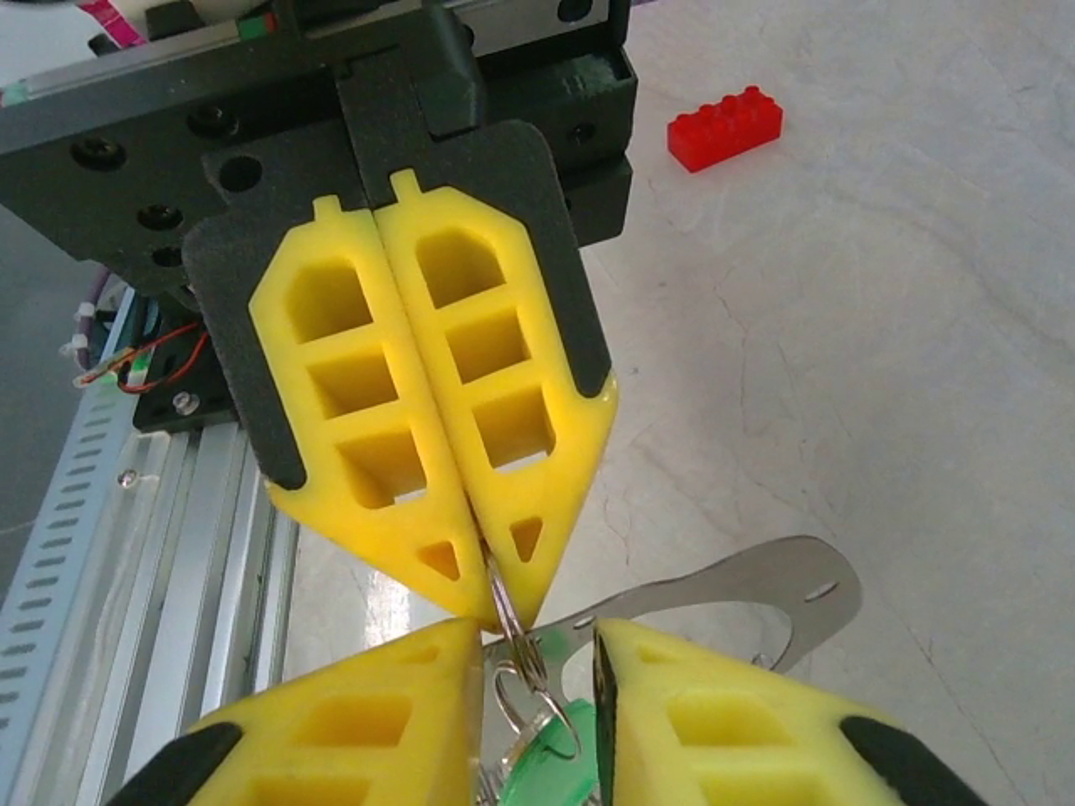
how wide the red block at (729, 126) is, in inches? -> 1.3
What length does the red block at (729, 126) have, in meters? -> 0.068
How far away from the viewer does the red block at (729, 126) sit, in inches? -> 15.8
